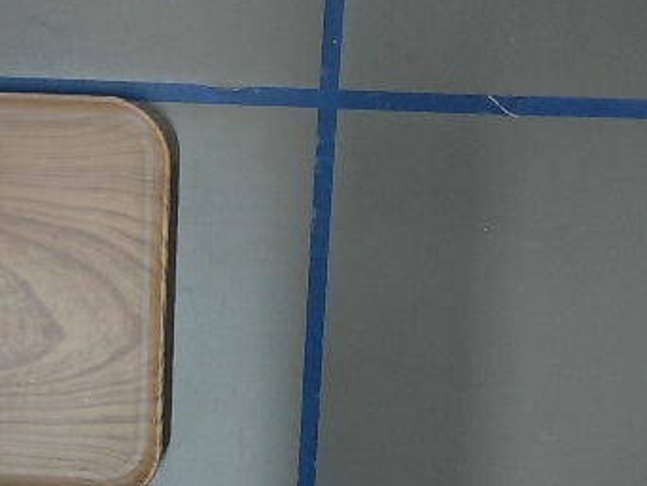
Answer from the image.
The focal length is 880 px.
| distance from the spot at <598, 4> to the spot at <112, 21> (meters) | 0.250 |
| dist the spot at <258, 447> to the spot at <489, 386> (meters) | 0.132 |
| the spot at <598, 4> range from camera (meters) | 0.465 |
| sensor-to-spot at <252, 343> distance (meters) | 0.480 |
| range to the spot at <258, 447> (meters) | 0.489 |
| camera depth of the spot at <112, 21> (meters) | 0.446 |
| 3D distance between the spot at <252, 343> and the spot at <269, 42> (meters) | 0.162 |
